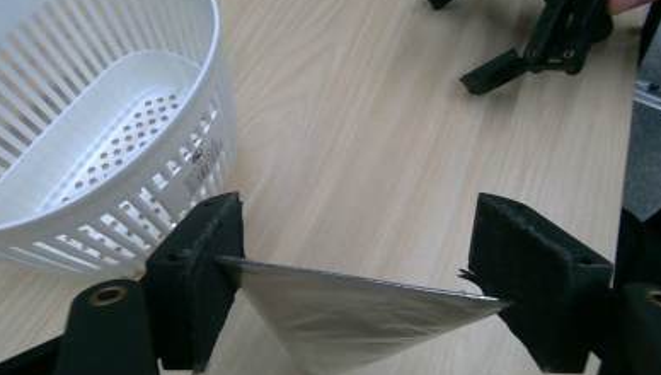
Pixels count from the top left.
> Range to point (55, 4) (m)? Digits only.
0.189
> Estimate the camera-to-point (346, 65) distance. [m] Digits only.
0.292
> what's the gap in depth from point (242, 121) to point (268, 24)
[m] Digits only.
0.045
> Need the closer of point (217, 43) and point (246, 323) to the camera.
point (217, 43)
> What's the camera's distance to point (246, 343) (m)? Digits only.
0.199
